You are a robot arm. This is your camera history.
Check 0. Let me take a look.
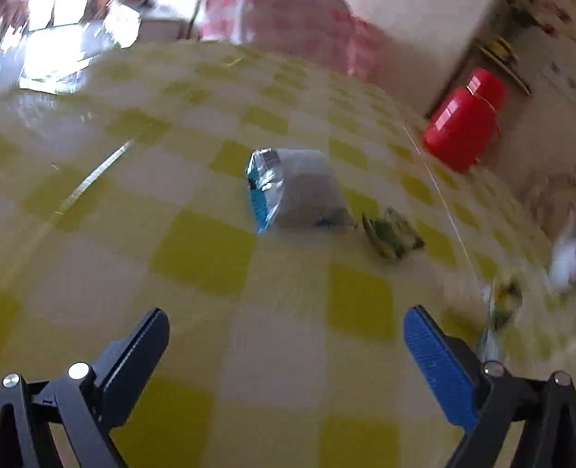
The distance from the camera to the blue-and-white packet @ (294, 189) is 211 mm.
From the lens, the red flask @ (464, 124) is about 493 mm away.
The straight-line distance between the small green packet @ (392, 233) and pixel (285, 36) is 987 mm.
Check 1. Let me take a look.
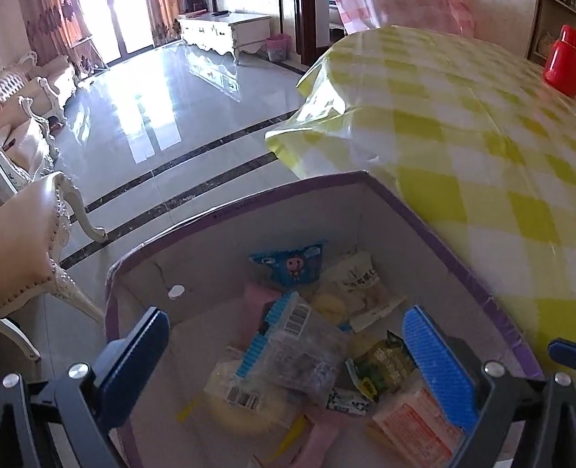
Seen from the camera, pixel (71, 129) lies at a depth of 2124 mm.
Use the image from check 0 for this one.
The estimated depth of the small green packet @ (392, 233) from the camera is 246 mm.
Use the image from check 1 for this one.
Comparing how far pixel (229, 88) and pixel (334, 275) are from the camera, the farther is pixel (229, 88).
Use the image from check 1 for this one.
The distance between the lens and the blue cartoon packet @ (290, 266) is 263 mm.
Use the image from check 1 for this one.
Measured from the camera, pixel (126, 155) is 1671 mm away.
